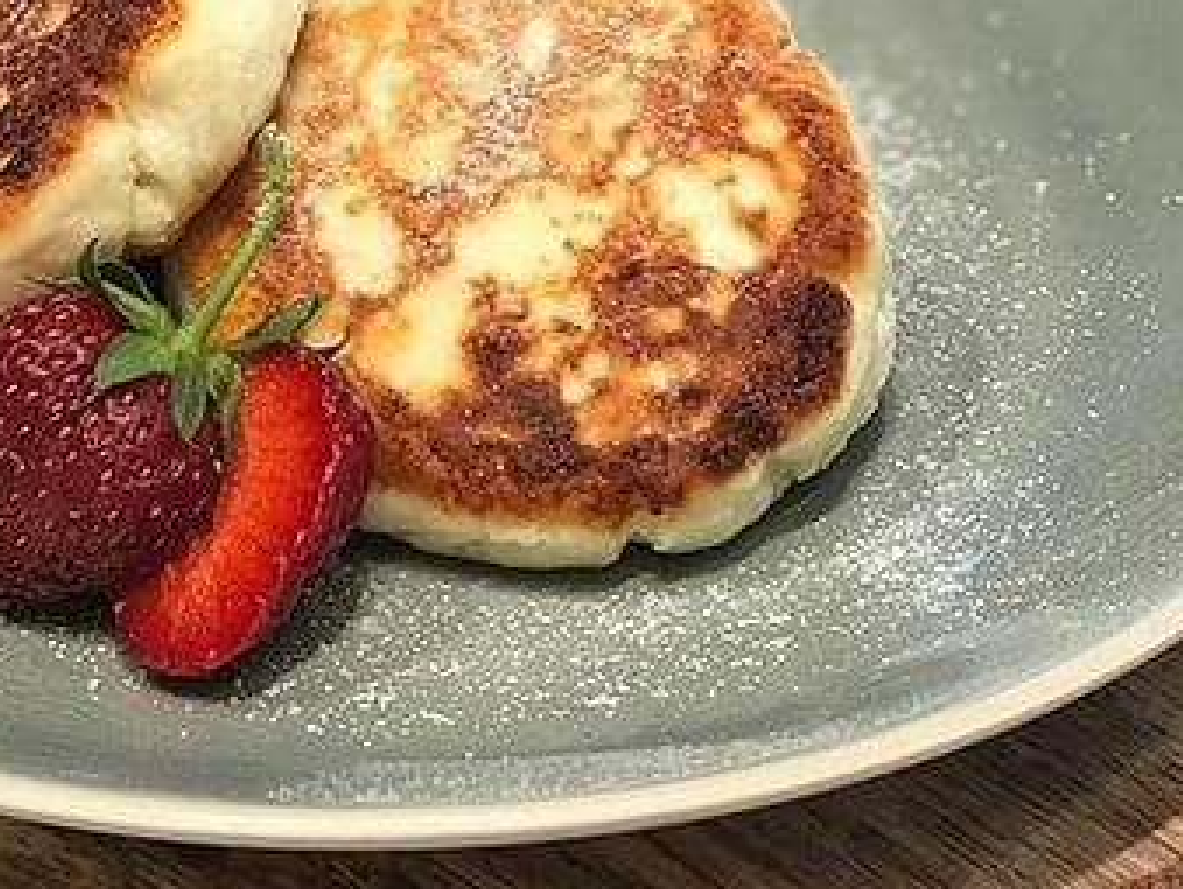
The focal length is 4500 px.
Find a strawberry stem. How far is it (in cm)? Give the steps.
Pixel: (243, 246)
Opposite edges: (187, 351), (281, 134)
Span in pixels = √((281 − 187)² + (351 − 134)²) = 236 px
Actual span ≈ 2.4 cm
Distance = focal length × actual span ÷ span in pixels = 4500 × 2.4 ÷ 236 = 45.8 cm
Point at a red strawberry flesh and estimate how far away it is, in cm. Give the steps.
Pixel: (257, 519)
Opposite edges: (169, 673), (341, 376)
Span in pixels = √((341 − 169)² + (673 − 376)²) = 343 px
Actual span ≈ 3.5 cm
Distance = focal length × actual span ÷ span in pixels = 4500 × 3.5 ÷ 343 = 45.9 cm
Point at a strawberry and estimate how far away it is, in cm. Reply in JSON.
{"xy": [89, 432], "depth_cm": 45.8}
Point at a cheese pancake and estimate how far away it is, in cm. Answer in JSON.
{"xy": [572, 243], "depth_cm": 48.6}
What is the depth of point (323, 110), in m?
0.501
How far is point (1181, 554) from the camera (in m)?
0.465
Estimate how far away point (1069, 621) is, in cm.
45.9
